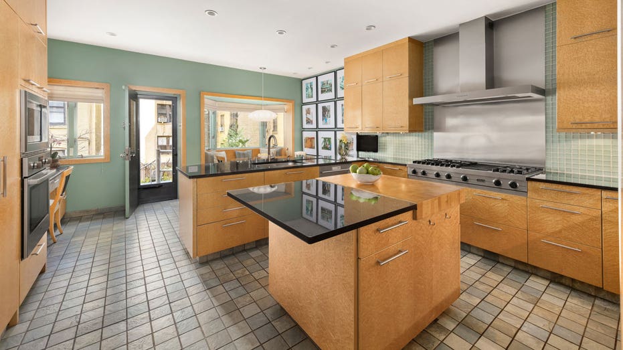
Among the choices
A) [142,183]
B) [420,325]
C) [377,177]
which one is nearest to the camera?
[420,325]

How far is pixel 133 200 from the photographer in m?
4.59

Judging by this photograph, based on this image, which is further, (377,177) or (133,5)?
(133,5)

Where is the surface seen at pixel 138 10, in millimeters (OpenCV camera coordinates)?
(-1900, -1812, 3088)

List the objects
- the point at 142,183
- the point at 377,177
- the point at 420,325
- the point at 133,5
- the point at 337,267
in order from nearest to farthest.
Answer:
the point at 337,267, the point at 420,325, the point at 377,177, the point at 133,5, the point at 142,183

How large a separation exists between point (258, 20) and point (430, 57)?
2400 mm

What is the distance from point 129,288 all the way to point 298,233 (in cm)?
204

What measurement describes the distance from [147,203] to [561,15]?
6321 mm

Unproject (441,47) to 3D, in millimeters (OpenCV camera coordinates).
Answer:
(1772, -1736, 3830)

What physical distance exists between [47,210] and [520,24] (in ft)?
16.6

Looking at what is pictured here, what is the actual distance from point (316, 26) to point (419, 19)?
47.8 inches

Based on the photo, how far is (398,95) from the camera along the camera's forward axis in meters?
3.92

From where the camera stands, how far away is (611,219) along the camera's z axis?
2.15 metres

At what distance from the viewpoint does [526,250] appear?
2.61m

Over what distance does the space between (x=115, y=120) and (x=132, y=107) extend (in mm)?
392

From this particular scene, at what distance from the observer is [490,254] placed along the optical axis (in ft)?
9.67

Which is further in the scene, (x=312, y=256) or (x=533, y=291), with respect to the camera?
(x=533, y=291)

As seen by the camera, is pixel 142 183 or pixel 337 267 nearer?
pixel 337 267

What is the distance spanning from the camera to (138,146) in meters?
5.21

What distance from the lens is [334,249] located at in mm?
1448

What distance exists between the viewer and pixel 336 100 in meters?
5.70

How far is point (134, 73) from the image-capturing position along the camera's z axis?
184 inches

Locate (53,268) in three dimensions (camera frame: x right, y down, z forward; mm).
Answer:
(-2476, 892, 2689)
